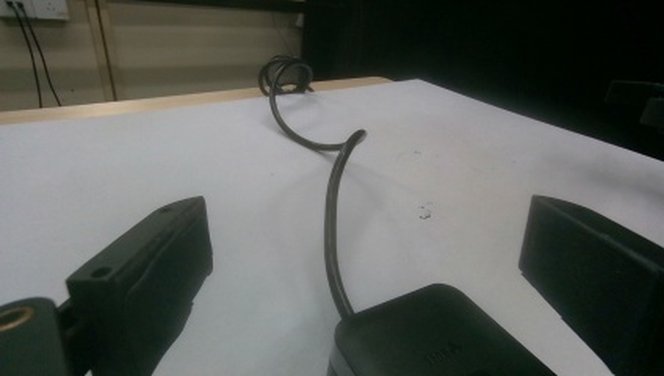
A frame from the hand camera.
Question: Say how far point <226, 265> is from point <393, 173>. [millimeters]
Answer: Around 197 millimeters, point to point.

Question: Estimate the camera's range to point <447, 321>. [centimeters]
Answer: I'd say 12.4 centimeters.

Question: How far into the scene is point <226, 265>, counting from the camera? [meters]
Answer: Close to 0.209 meters.

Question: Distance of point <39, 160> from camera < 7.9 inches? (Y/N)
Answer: N

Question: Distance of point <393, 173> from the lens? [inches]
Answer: It's about 13.6 inches away.

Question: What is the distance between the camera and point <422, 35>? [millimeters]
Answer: Depth: 1008 millimeters.

